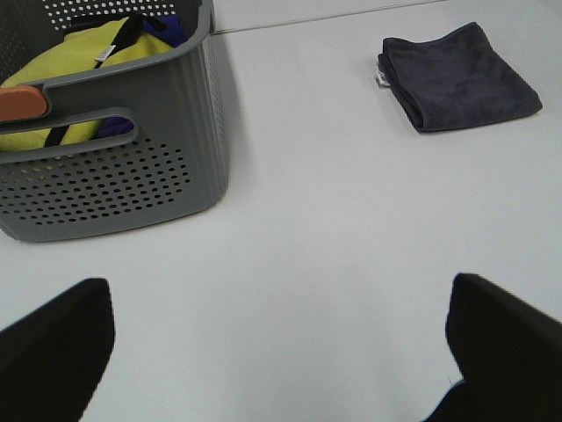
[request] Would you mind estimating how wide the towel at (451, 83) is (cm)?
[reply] Approx. 14.7cm.
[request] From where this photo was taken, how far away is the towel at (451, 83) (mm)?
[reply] Approx. 529mm.
